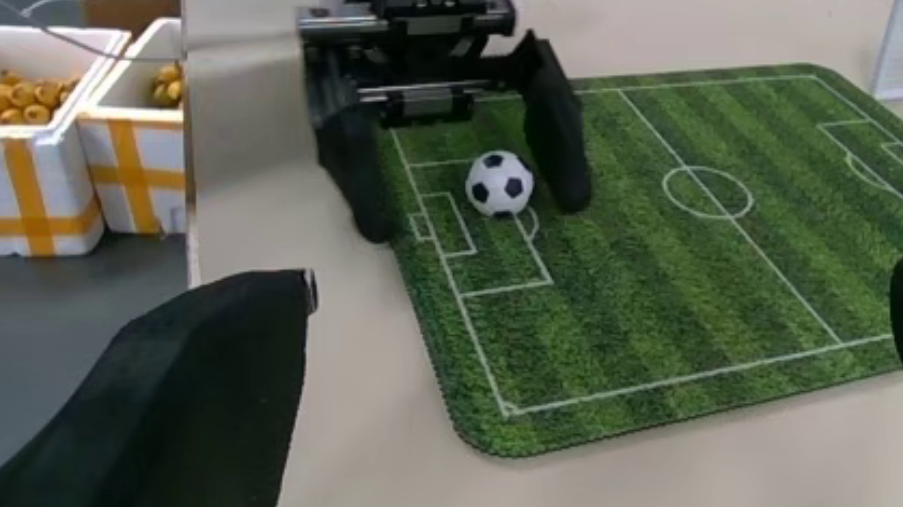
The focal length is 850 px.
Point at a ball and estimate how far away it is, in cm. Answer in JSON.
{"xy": [501, 184], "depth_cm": 28.5}
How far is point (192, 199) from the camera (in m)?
0.290
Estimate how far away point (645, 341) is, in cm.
24.8
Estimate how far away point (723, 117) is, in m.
0.371
